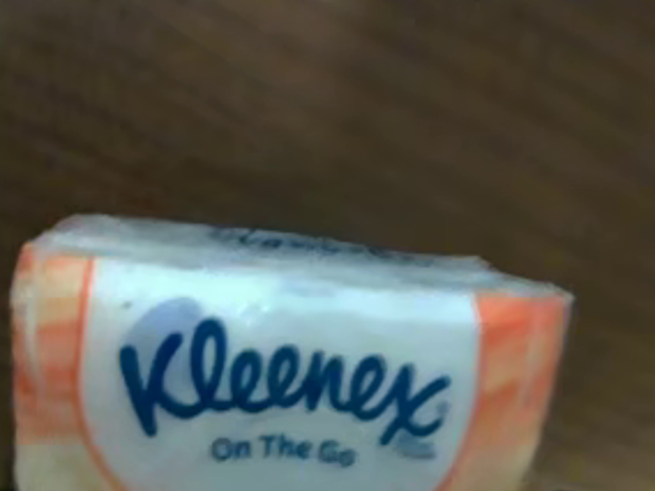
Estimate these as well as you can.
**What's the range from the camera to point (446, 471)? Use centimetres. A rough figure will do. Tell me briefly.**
Point (446, 471) appears at a camera distance of 7 centimetres.

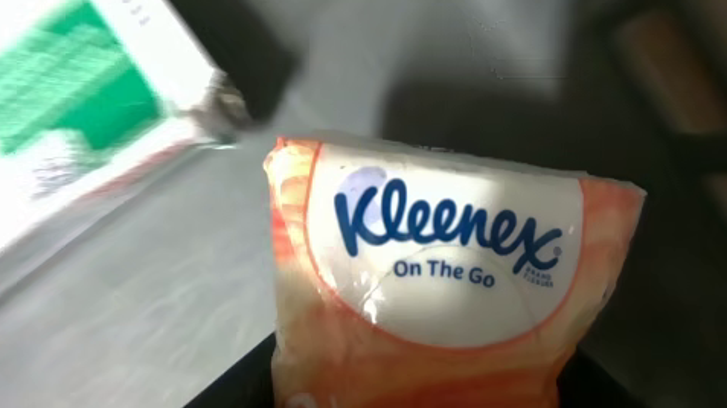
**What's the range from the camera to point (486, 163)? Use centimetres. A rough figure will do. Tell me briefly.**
Point (486, 163) appears at a camera distance of 6 centimetres.

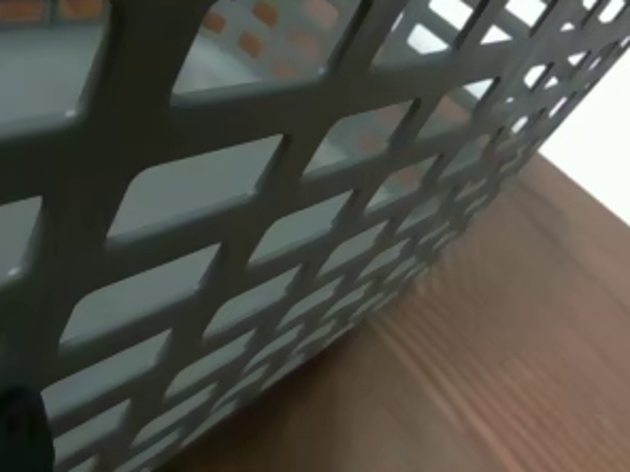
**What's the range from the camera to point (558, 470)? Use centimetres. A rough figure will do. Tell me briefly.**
Point (558, 470) appears at a camera distance of 35 centimetres.

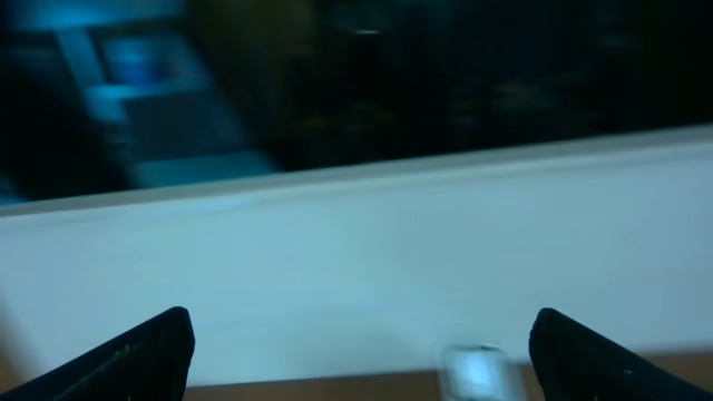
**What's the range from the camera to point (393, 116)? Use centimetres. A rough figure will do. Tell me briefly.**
Point (393, 116) appears at a camera distance of 51 centimetres.

